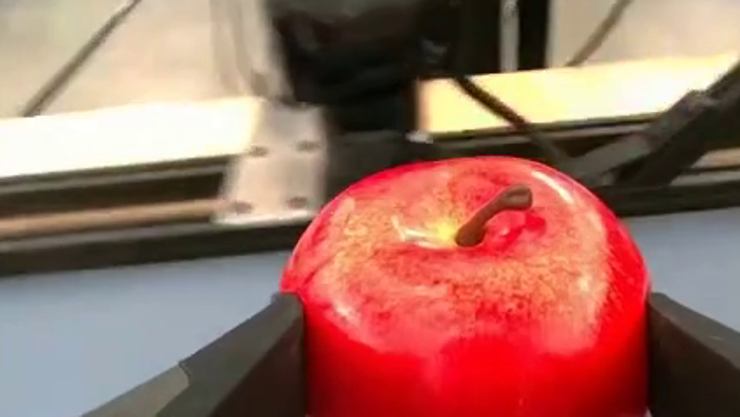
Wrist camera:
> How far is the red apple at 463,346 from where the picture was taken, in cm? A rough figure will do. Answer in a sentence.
The red apple at 463,346 is at a depth of 8 cm.
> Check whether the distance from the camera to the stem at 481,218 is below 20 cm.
yes
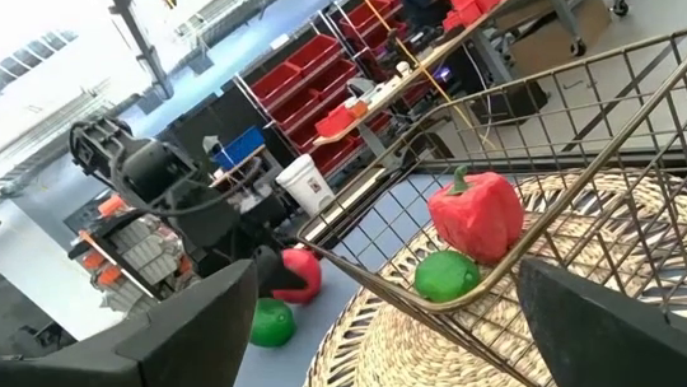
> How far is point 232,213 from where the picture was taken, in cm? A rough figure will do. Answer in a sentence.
Point 232,213 is at a depth of 47 cm.
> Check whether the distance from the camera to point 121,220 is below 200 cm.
no
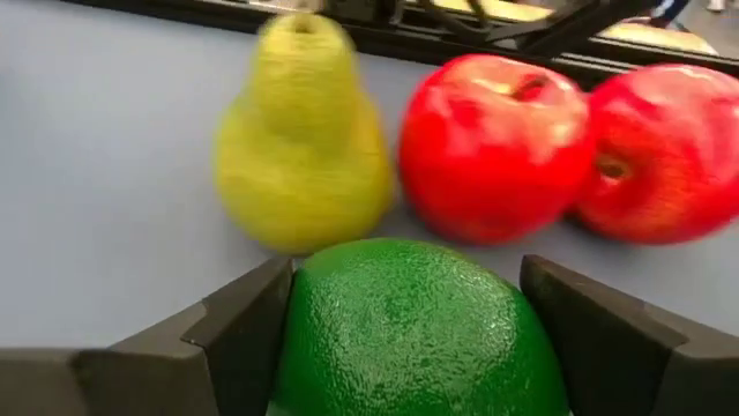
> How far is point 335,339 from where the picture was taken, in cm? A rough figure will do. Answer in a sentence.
Point 335,339 is at a depth of 7 cm.
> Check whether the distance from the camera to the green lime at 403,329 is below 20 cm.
yes
